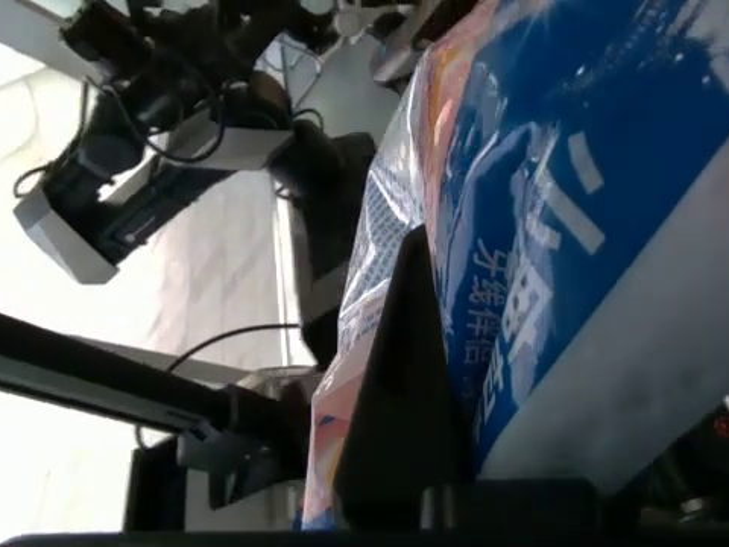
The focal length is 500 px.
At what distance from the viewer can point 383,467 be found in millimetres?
72

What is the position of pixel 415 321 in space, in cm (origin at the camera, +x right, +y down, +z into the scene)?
(0.9, 0.9, 9.1)

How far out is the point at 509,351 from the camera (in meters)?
0.07

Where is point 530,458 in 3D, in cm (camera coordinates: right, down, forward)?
(2.4, 2.6, 6.9)

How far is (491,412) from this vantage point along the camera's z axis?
0.07 metres

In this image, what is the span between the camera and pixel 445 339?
0.08 meters

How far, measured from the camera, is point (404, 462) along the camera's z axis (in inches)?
2.88

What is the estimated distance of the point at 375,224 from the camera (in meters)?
0.14

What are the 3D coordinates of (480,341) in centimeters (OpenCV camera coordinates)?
(1.8, 1.0, 7.6)

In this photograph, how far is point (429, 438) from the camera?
0.08 m

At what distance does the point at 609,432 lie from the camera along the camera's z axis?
6.2 cm

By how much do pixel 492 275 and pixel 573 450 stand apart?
0.03 m

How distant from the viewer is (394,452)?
0.07 m
